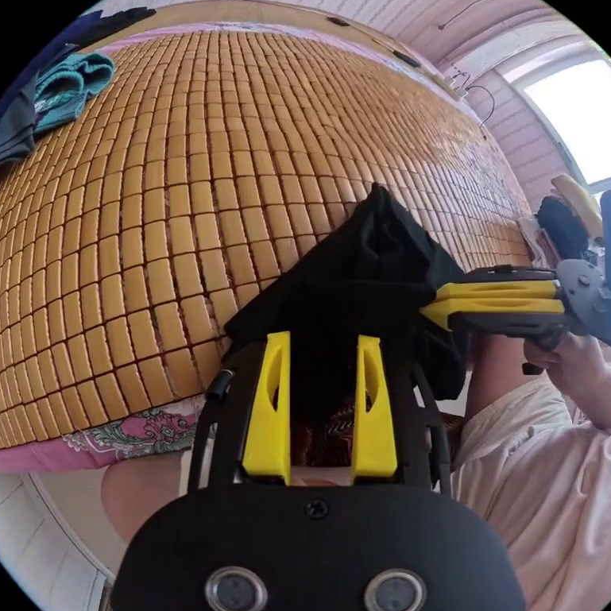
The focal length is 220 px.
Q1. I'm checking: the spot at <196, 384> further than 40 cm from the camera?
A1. No.

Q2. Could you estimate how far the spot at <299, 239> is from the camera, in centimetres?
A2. Around 32 cm.

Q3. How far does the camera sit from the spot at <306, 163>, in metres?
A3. Around 0.35 m.

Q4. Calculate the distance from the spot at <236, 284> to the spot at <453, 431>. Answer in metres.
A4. Around 0.61 m.

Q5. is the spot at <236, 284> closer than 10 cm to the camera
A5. No.

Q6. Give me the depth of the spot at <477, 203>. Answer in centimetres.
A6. Around 58 cm.

